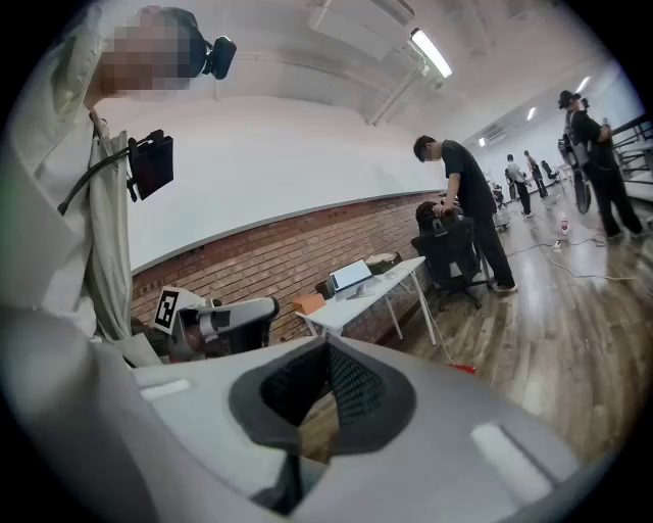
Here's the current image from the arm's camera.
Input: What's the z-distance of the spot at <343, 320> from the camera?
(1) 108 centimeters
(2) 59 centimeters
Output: (2)
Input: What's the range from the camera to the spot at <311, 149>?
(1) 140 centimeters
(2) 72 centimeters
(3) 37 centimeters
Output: (1)
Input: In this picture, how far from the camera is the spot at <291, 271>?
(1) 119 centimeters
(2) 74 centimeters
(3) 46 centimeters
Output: (1)
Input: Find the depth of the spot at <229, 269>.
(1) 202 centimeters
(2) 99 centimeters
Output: (2)
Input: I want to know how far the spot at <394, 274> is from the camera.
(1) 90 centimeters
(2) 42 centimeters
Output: (1)
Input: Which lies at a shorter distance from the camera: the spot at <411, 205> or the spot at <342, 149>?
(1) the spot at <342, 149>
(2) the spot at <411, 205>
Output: (1)
